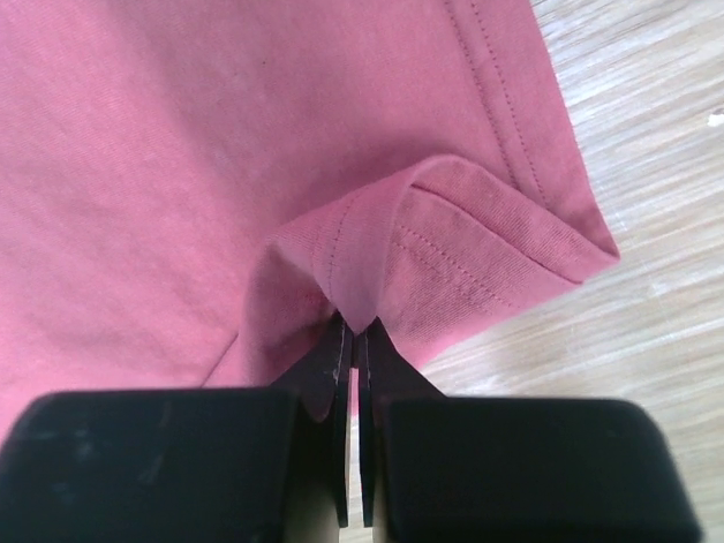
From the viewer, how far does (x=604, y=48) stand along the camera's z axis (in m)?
0.119

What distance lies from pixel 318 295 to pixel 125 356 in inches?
3.55

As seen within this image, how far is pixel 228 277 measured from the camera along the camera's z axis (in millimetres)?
158

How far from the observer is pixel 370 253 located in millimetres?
127

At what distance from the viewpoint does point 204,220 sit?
148mm

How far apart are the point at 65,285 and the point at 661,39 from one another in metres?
0.203

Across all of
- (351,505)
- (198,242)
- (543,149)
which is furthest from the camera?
(198,242)

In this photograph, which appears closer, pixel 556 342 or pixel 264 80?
pixel 264 80

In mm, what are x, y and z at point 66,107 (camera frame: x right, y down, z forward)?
(-87, -48, 133)

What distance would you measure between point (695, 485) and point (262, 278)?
0.209 m

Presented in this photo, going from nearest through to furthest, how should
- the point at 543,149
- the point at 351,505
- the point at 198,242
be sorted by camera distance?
1. the point at 351,505
2. the point at 543,149
3. the point at 198,242

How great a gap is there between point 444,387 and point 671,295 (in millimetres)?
86

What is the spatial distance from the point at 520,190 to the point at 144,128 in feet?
0.377

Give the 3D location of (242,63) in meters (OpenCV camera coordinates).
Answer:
(-0.033, -0.058, 0.125)

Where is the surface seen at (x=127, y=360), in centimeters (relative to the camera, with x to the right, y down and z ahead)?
(-9.3, 3.5, 17.8)

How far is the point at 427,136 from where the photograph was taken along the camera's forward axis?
0.132m

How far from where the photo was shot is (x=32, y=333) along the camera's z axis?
17.4 centimetres

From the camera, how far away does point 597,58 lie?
120mm

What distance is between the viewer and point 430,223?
0.137 meters

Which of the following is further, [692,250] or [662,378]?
[662,378]

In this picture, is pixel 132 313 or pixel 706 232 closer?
pixel 706 232

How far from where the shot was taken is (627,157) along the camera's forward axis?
132 millimetres

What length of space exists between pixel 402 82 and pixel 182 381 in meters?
0.140
